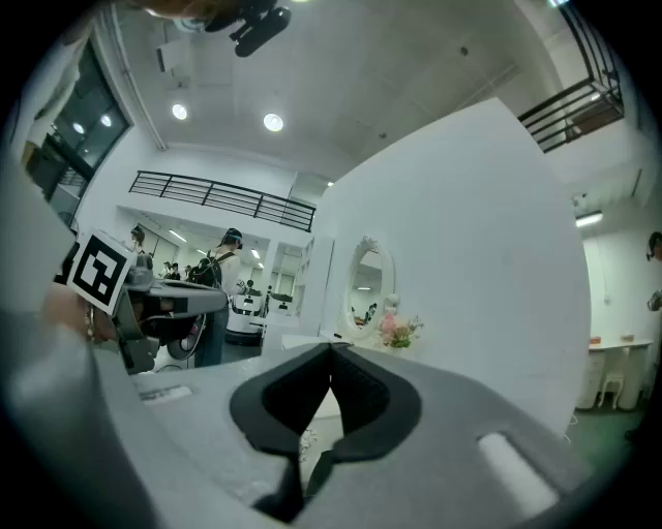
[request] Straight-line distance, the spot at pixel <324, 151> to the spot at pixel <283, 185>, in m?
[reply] 1.902 meters.
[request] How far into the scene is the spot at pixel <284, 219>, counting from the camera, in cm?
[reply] 448.1 centimeters.
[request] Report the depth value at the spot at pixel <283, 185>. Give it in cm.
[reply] 504.7 centimeters.
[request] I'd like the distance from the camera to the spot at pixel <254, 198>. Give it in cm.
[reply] 434.7 centimeters.
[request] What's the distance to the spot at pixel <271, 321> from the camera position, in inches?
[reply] 65.2 inches.
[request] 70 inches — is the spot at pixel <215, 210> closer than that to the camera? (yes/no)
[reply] No.
